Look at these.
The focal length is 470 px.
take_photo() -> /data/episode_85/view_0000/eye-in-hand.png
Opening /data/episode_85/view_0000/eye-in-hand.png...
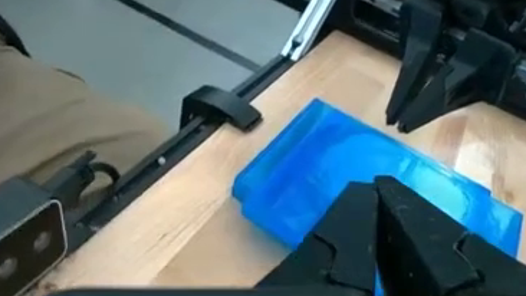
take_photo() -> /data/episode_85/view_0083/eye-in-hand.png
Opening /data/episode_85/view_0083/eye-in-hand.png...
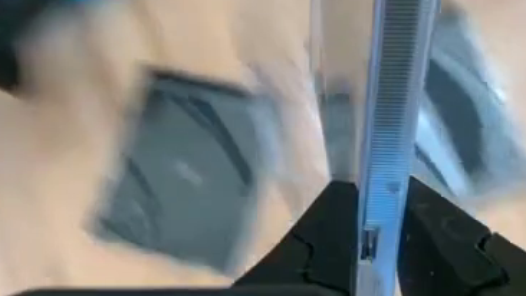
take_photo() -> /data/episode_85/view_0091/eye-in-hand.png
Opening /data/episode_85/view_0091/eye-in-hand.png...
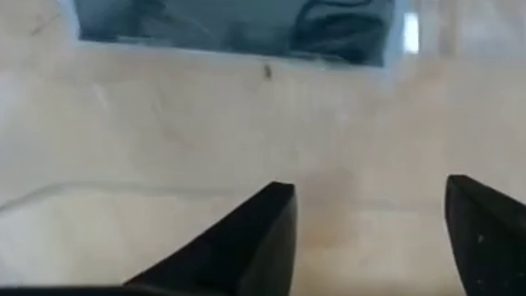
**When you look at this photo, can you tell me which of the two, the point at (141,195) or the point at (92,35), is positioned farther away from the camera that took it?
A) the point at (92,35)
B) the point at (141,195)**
B) the point at (141,195)

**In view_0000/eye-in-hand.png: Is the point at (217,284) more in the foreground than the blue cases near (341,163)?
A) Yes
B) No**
A) Yes

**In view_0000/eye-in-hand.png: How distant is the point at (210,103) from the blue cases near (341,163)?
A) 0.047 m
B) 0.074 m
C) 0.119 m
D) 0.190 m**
C) 0.119 m

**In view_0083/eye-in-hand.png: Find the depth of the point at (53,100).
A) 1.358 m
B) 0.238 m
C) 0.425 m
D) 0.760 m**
C) 0.425 m

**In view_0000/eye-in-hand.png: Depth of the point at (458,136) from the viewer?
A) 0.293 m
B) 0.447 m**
B) 0.447 m

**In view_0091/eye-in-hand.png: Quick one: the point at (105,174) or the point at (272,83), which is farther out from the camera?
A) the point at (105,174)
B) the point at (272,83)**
A) the point at (105,174)

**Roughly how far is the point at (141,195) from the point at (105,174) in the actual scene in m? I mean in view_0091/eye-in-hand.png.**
0.024 m.

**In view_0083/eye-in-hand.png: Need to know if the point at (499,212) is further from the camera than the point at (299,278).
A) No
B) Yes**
B) Yes

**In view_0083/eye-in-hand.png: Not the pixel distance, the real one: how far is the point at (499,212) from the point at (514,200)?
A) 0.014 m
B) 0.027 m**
A) 0.014 m

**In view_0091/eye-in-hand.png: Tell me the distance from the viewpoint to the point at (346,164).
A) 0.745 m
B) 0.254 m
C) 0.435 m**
B) 0.254 m

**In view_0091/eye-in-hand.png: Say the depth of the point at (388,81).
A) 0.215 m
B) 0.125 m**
A) 0.215 m

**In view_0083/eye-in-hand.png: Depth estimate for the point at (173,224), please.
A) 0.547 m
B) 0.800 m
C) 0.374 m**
C) 0.374 m

